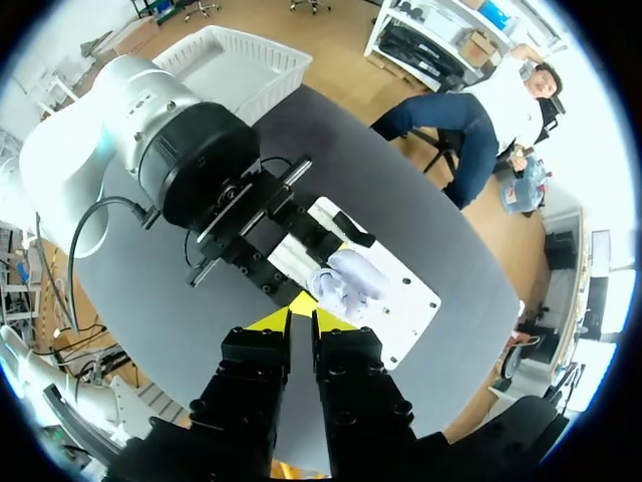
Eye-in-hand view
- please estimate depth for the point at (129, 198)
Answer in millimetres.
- 296 mm
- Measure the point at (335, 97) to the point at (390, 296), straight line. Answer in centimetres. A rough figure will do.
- 137 cm
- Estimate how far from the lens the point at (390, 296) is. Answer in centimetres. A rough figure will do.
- 32 cm
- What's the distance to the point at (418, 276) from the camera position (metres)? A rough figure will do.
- 0.34 m
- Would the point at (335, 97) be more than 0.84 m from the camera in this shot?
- yes
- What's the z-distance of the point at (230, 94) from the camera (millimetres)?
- 352 mm
